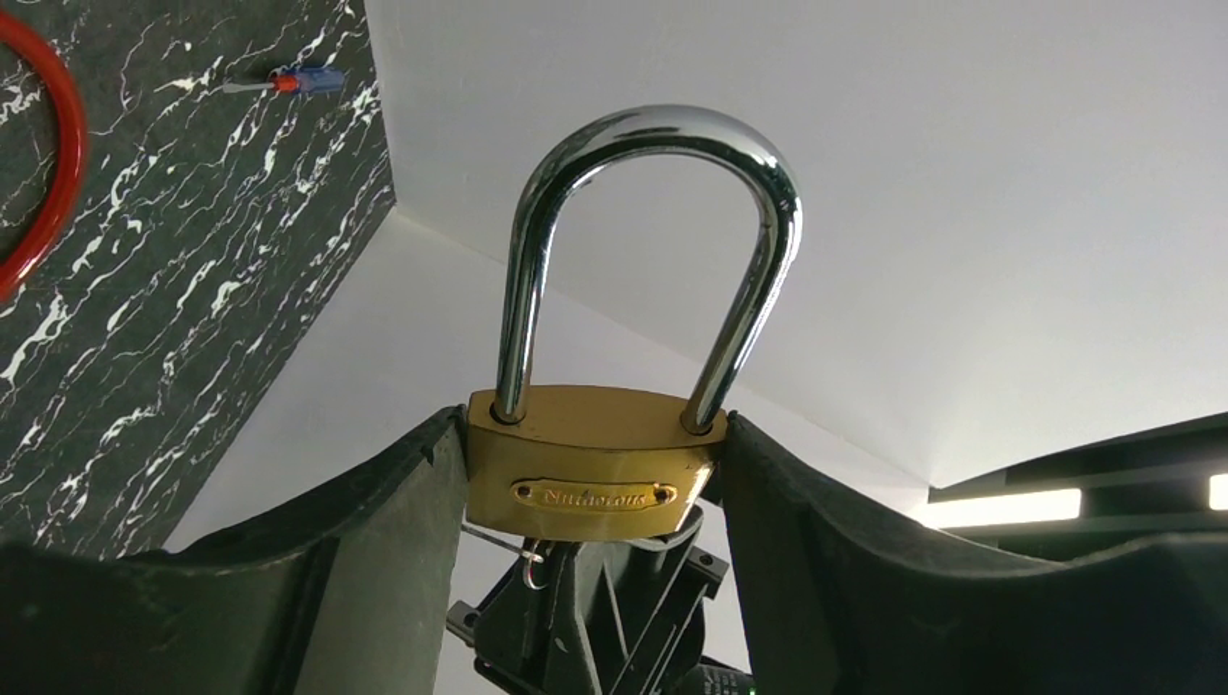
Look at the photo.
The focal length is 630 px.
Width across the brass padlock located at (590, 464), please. 0.050 meters.
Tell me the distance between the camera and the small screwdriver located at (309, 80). 0.550 meters.
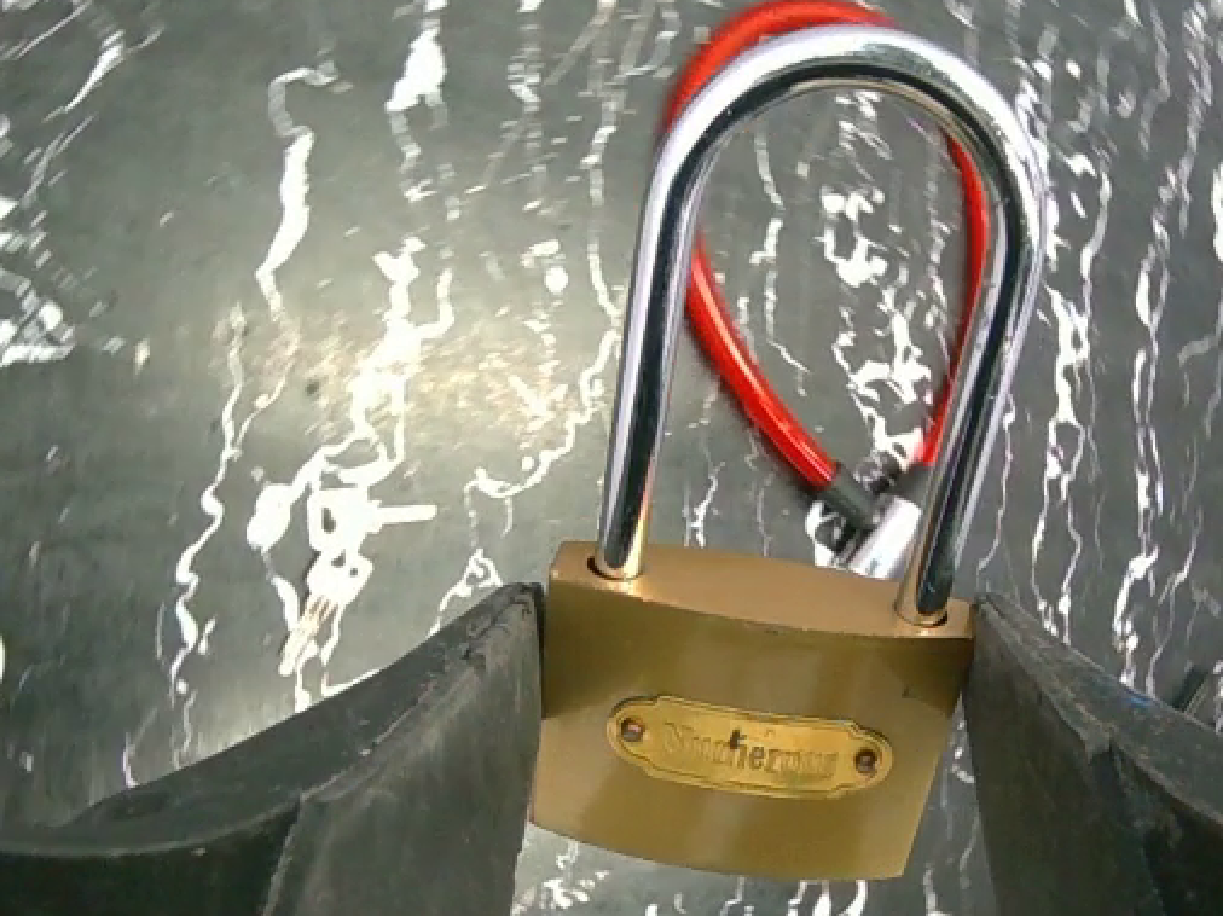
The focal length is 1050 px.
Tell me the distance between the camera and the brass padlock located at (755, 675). 0.130 meters.
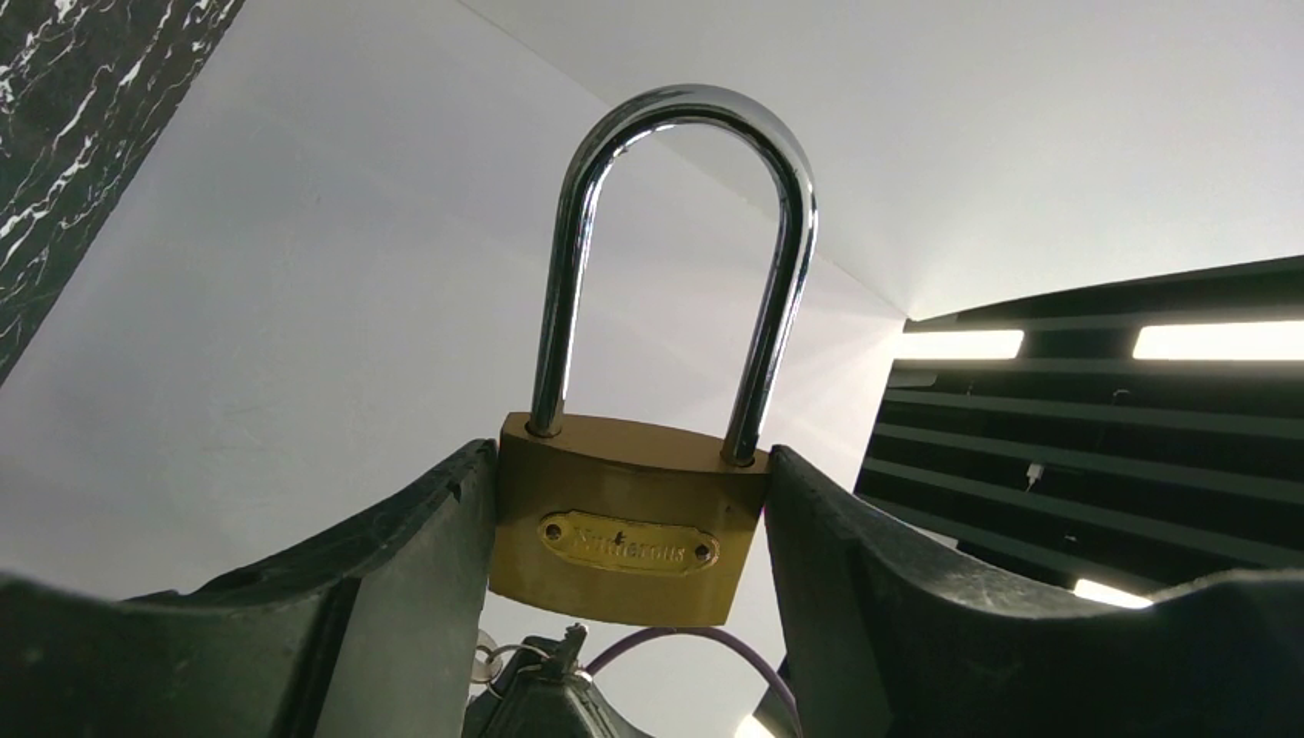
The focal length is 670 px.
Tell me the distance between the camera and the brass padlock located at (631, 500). 0.133 meters.
